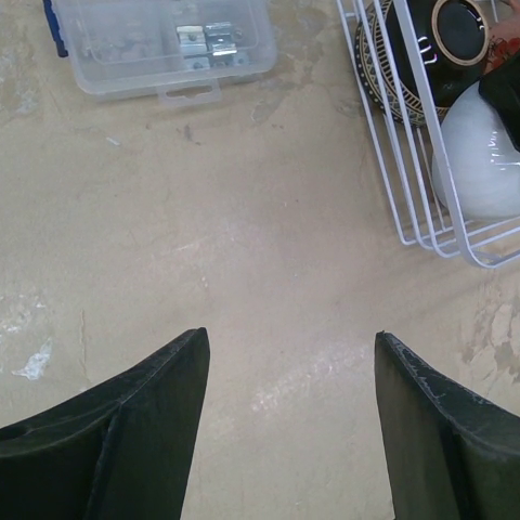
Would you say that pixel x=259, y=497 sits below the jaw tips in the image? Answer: yes
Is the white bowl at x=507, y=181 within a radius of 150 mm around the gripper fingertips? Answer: no
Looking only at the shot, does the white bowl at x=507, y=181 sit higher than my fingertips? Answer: yes
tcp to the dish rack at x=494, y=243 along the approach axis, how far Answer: 0.243 m
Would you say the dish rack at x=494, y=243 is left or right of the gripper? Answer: right
